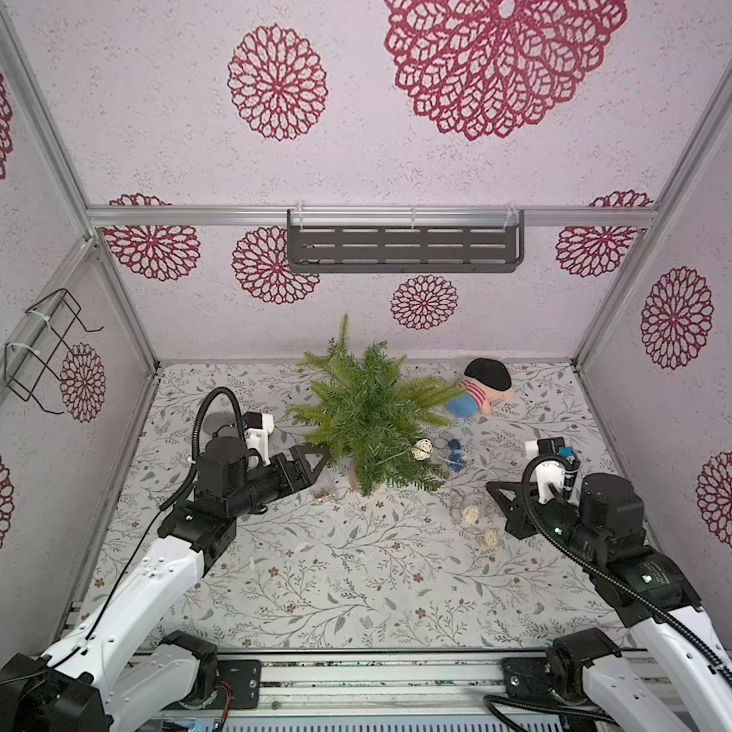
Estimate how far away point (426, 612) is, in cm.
83.3
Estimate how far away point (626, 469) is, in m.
1.084
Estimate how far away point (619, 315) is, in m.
1.124
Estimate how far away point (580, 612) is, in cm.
83.3
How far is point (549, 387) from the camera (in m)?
1.191
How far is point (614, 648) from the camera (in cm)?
65.6
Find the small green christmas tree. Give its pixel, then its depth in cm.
(369, 413), 76.9 cm
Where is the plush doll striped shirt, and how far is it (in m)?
(485, 382), 1.091 m
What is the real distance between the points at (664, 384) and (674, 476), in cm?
19.5
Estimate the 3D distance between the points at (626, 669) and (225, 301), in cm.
105.7
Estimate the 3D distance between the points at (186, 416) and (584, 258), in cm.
102.1
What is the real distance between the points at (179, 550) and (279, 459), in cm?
19.7
